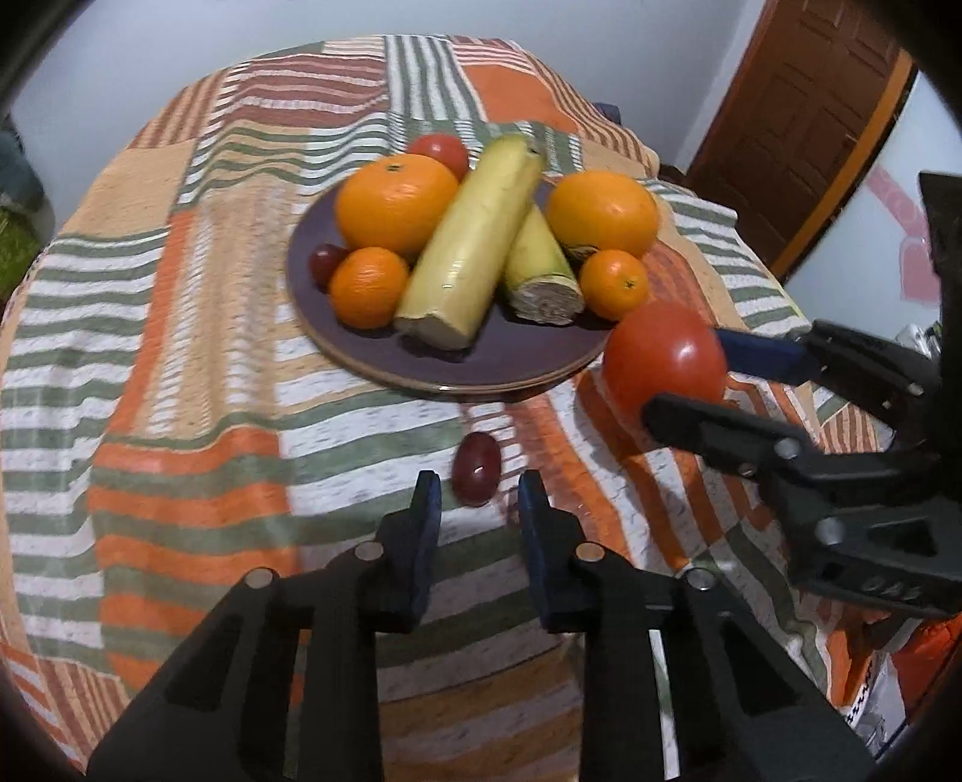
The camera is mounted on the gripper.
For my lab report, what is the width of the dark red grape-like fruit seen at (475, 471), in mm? 17 millimeters.
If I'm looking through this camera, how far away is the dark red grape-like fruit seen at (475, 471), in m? 0.126 meters.
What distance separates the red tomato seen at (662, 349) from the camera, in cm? 10.8 centimeters.
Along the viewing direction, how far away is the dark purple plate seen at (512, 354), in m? 0.170 meters.
